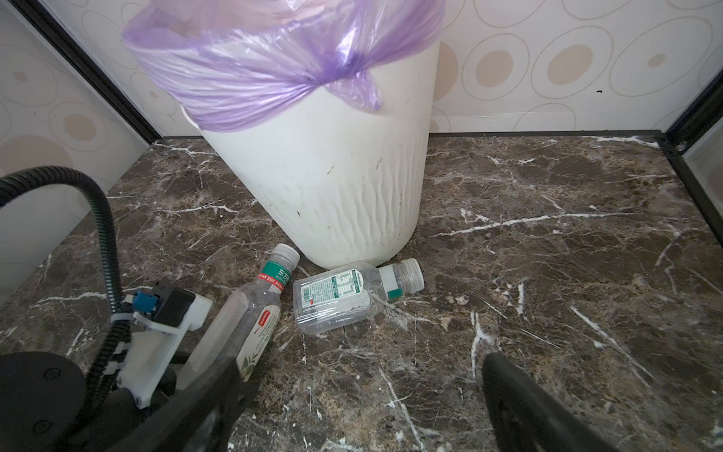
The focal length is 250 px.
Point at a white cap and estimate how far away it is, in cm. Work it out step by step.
Pixel: (282, 250)
Opposite edges: (277, 244), (297, 264)
Apparent size = √((297 - 277)² + (264 - 244)²) = 28 px
True size ≈ 4.1 cm
Depth = focal length · true size / apparent size = 250 · 4.1 / 28 = 36.6 cm
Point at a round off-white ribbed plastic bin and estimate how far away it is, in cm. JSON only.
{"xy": [330, 165], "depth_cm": 20.0}
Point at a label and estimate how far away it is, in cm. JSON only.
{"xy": [267, 321], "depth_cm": 31.5}
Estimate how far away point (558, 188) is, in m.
0.395
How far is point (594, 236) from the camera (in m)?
0.345
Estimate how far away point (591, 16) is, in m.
0.358
